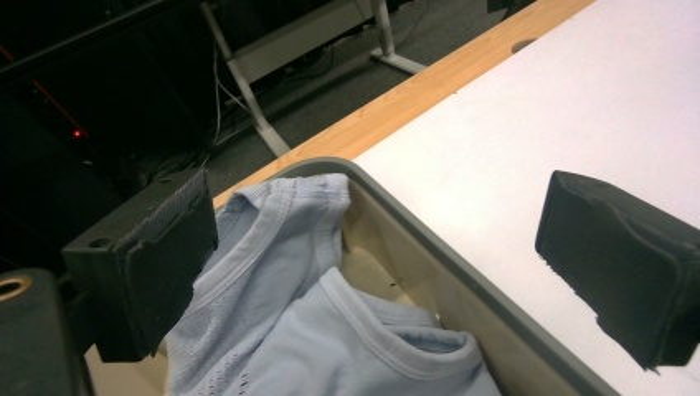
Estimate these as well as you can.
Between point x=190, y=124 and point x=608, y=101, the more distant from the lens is point x=190, y=124.
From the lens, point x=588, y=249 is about 7.7 cm away.
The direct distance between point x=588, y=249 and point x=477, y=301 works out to 8.5 cm.
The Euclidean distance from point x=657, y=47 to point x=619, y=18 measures 7.8 cm.
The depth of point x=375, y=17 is 178.0 cm.
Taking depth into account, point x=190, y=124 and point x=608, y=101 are 145.4 cm apart.
